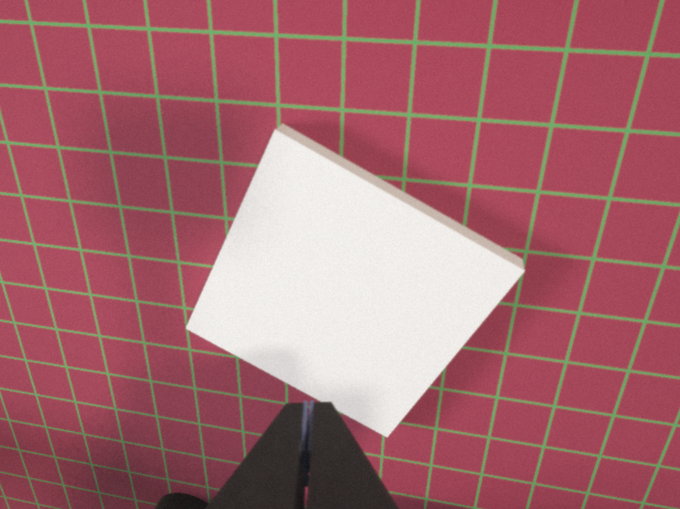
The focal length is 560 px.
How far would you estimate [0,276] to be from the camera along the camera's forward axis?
0.224 meters

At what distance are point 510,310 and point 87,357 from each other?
0.172 m

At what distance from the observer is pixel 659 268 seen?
166 mm

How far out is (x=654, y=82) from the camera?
144 millimetres

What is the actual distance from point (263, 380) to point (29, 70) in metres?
0.135

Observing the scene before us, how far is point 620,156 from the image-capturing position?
6.07 inches

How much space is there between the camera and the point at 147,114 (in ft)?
0.585

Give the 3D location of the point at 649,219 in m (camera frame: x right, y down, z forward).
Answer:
(0.089, -0.010, 0.160)

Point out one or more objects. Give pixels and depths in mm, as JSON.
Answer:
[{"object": "tile", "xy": [347, 283], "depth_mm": 183}]

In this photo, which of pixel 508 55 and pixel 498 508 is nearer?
pixel 508 55

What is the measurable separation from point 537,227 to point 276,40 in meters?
0.095

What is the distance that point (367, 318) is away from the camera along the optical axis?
7.37 inches

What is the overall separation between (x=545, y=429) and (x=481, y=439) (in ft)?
0.077

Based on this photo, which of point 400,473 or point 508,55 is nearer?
point 508,55

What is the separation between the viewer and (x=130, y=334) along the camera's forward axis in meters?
0.224

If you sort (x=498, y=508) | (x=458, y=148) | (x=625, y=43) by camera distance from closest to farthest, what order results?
(x=625, y=43), (x=458, y=148), (x=498, y=508)

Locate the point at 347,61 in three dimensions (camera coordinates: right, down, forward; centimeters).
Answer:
(0.2, -5.5, 15.8)

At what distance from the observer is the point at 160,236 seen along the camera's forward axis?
0.199 m
